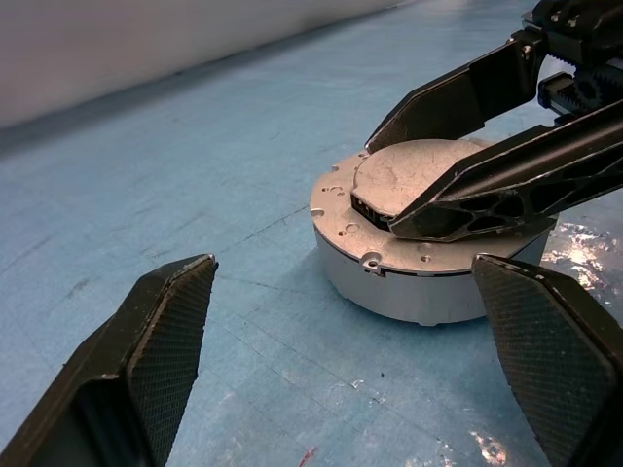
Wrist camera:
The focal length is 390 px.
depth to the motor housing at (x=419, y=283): 12.7 cm
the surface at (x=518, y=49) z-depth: 15.1 cm
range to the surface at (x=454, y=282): 12.4 cm
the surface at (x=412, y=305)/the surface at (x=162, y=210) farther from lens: the surface at (x=162, y=210)
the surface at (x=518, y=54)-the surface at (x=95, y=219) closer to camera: the surface at (x=518, y=54)
